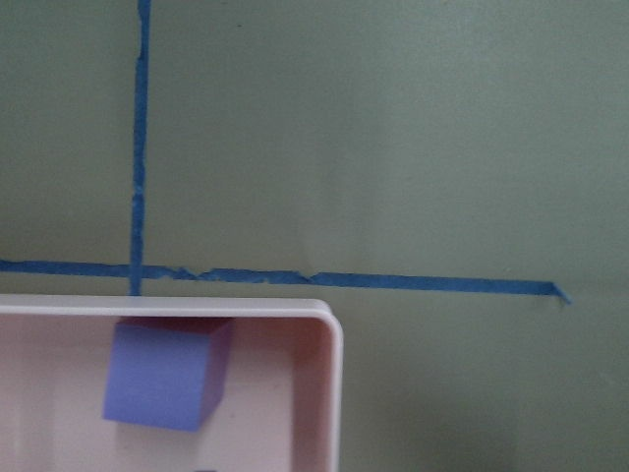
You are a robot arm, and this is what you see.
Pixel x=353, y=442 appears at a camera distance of 0.334 meters.
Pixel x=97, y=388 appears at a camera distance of 0.348 meters.
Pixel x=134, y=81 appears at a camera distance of 0.349 meters.
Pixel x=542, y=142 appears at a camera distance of 0.326 meters.
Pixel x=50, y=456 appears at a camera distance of 0.350 meters.
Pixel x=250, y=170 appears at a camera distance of 0.342 meters.
